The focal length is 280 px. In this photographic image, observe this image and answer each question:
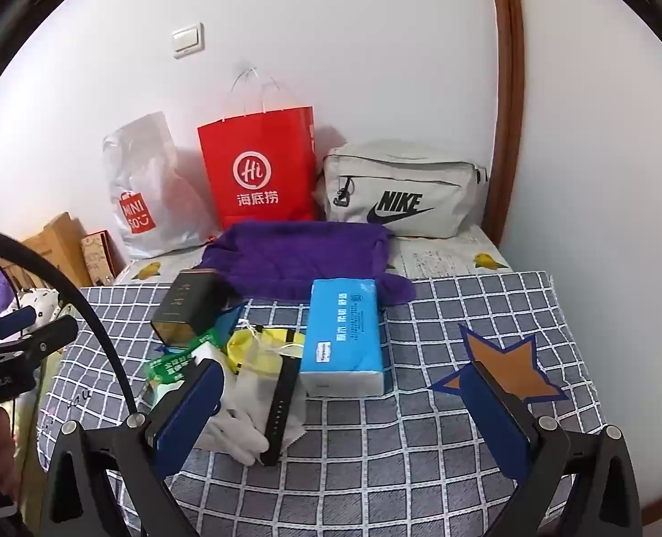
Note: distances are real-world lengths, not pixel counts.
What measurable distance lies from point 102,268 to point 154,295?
60.7 centimetres

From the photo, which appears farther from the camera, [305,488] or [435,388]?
[435,388]

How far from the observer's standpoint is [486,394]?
0.256 feet

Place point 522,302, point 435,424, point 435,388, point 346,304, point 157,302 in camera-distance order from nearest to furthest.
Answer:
point 435,424 → point 435,388 → point 346,304 → point 522,302 → point 157,302

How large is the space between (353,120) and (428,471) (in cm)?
69.3

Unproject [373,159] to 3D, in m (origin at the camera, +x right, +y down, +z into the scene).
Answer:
(0.086, -0.227, 0.541)

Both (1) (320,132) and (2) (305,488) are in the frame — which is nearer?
(2) (305,488)

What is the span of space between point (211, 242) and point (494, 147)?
0.789 m

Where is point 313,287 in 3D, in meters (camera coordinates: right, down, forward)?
(-0.024, 0.026, 0.385)

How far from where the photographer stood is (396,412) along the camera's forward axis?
27.4 cm

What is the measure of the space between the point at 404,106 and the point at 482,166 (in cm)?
27.9

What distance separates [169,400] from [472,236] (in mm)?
657

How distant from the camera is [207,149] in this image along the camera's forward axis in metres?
0.521

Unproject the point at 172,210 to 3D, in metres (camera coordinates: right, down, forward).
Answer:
(-0.345, -0.129, 0.526)

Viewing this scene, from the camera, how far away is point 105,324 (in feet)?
1.344

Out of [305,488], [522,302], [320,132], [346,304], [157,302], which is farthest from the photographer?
[320,132]

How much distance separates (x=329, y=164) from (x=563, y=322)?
55.6 cm

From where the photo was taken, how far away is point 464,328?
0.370 metres

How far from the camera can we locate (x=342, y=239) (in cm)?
56.9

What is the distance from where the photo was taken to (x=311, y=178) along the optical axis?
1.903 feet

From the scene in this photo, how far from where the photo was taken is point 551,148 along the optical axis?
0.435 metres

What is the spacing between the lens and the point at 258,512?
0.187 meters

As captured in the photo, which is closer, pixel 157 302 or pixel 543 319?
pixel 543 319
